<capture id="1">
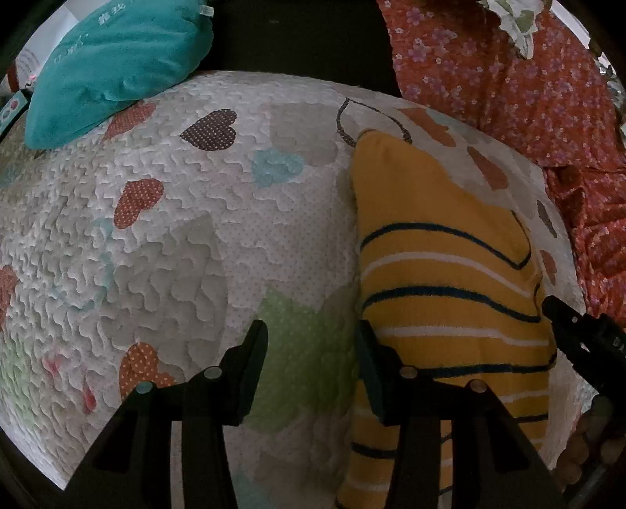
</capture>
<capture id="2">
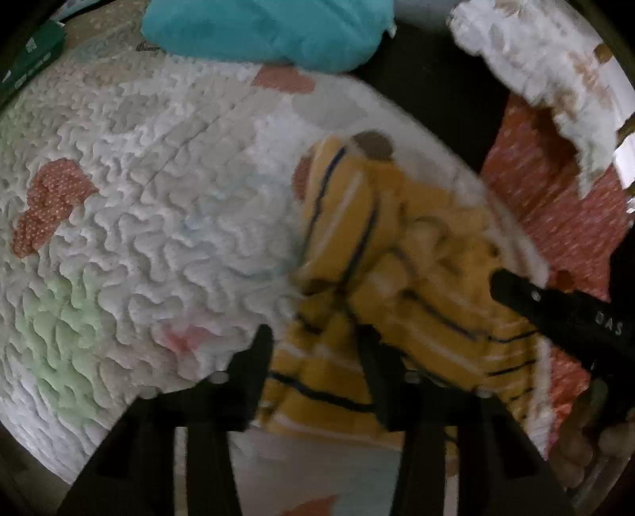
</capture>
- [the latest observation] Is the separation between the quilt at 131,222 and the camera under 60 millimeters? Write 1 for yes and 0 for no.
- 0
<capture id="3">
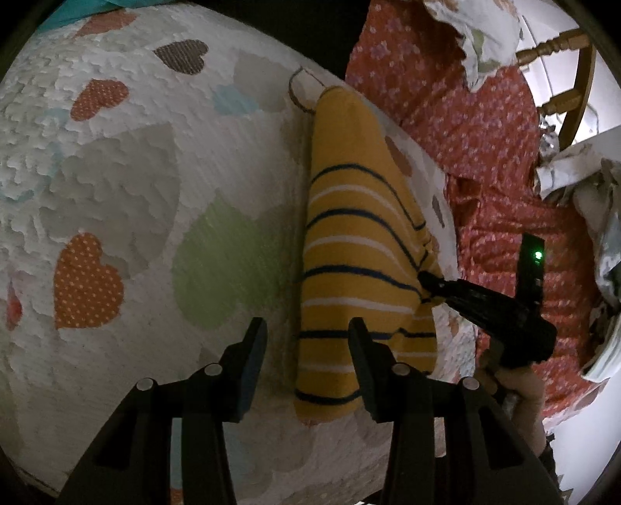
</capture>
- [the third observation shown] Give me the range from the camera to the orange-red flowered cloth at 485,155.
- Approximately 484 millimeters
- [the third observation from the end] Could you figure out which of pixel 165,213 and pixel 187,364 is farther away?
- Pixel 165,213
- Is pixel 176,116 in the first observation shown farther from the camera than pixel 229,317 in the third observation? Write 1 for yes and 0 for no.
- 1
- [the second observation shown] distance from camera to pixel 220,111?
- Approximately 204 millimeters
